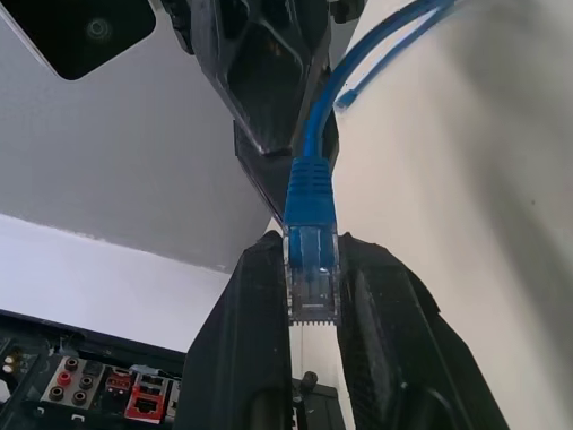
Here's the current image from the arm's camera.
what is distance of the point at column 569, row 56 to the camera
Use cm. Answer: Around 18cm.
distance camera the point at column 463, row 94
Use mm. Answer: It's about 245mm away.
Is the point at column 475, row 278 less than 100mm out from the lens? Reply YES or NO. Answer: NO
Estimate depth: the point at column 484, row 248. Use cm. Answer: I'd estimate 19cm.
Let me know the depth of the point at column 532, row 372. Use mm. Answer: Its depth is about 152mm.
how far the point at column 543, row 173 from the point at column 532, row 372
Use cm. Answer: My estimate is 7cm.
